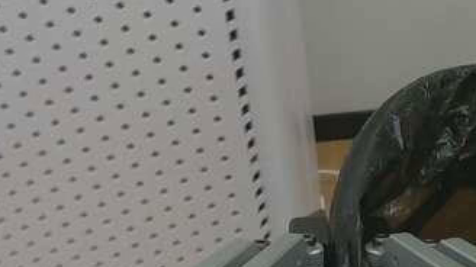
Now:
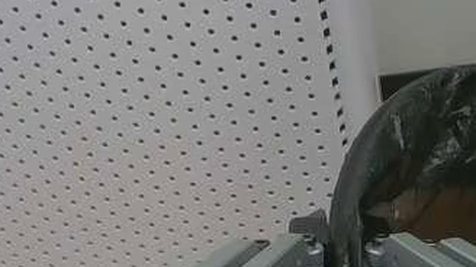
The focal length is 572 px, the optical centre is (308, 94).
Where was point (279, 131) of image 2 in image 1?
[182, 177]
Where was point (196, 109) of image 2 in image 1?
[89, 150]
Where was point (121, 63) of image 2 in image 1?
[3, 94]
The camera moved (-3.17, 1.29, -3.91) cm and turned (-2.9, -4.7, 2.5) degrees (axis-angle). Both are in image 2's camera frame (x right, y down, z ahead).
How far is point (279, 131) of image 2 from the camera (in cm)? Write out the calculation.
Same point in image 1: (182, 177)
Lens distortion: small
Without the rotation = (182, 177) rotated by (2.9, 4.7, -2.5) degrees = (234, 151)
Disparity in x = 234 - 279 = -45 px
Pixels from centre = 234 - 308 = -74 px
Depth = (focal length * move right - pixels from centre * move ahead) / disparity = (572 * (-3.17) - (-74) * (-3.91)) / (-45) = (-1813.24 - 289.34) / (-45) = -2102.58 / (-45) = 46.7 cm
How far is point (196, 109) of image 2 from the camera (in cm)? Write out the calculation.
Same point in image 1: (89, 150)
Lens distortion: small
Without the rotation = (89, 150) rotated by (2.9, 4.7, -2.5) degrees = (144, 128)
Disparity in x = 144 - 196 = -52 px
Pixels from centre = 144 - 308 = -164 px
Depth = (focal length * move right - pixels from centre * move ahead) / disparity = (572 * (-3.17) - (-164) * (-3.91)) / (-52) = (-1813.24 - 641.24) / (-52) = -2454.48 / (-52) = 47.2 cm
